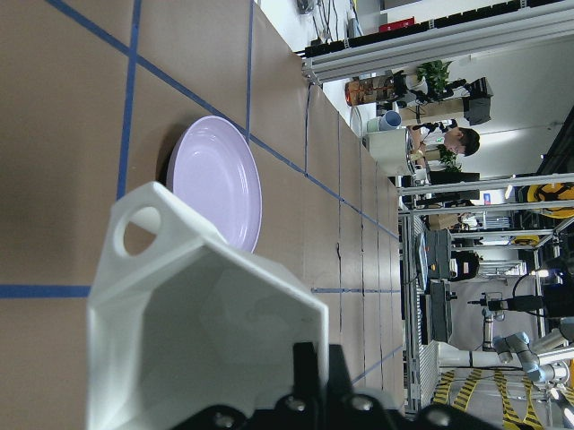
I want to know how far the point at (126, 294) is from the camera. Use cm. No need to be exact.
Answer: Roughly 15 centimetres from the viewpoint.
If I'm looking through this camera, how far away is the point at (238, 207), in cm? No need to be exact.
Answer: It's roughly 59 centimetres from the lens.
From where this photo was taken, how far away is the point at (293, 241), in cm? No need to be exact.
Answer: 78 centimetres or so.
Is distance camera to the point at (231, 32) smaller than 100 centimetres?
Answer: yep
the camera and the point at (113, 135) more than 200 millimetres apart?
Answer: yep
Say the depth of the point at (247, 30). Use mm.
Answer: It's roughly 657 millimetres from the lens.
